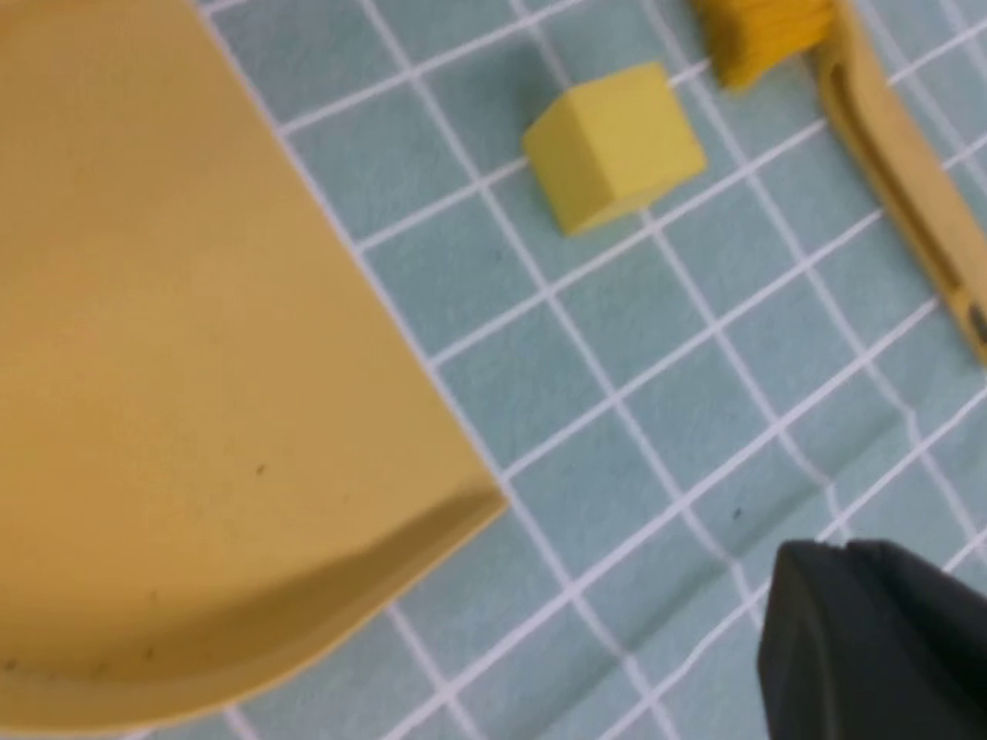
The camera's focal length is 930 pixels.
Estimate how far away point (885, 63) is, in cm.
37.2
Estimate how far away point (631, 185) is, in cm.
27.4
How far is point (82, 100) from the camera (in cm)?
25.6
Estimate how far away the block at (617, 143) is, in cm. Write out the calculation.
True span ≈ 4.8 cm
Edge pixels: (538, 181), (683, 112)
Span in pixels = √((683 - 538)² + (181 - 112)²) = 161 px
Depth = focal length · true span / span in pixels = 930 · 4.8 / 161 = 27.7 cm
